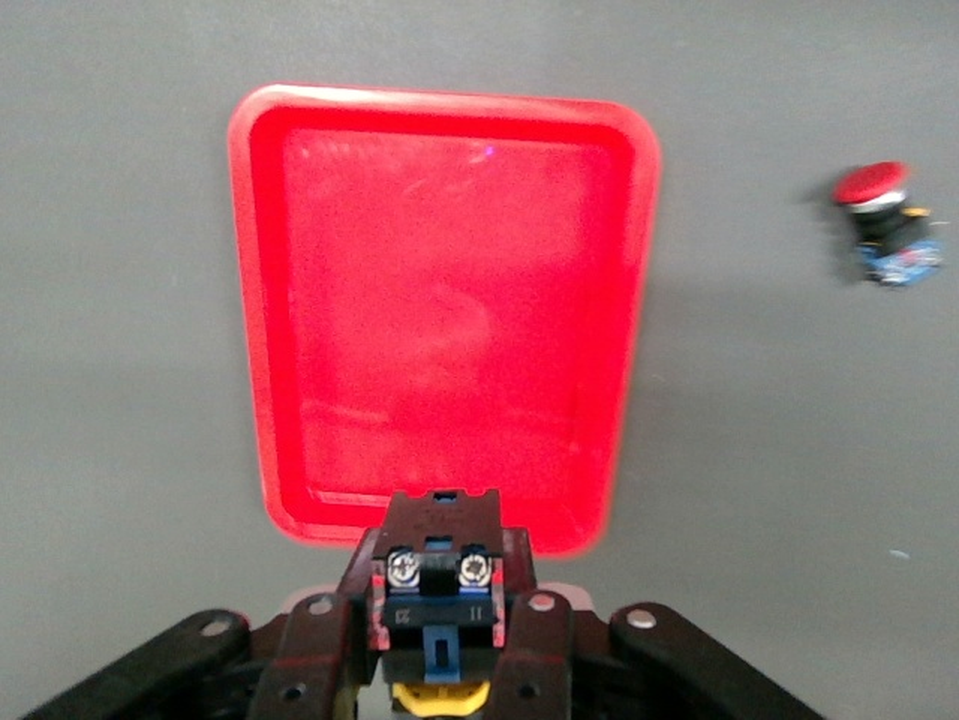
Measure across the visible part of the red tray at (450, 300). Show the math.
True size ~ 26.8 cm
Opposite edges: (245, 311), (635, 332)
Size in pixels = sqrt((635 - 245)**2 + (332 - 311)**2) = 391 px
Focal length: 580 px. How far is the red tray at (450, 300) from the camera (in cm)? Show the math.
Distance = focal length * true size / size in pixels = 580 * 26.8 / 391 = 39.8 cm
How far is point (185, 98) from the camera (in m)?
0.369
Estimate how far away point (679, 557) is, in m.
0.492
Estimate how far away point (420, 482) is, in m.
0.469
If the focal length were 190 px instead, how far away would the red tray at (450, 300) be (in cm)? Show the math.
Distance = focal length * true size / size in pixels = 190 * 26.8 / 391 = 13.0 cm
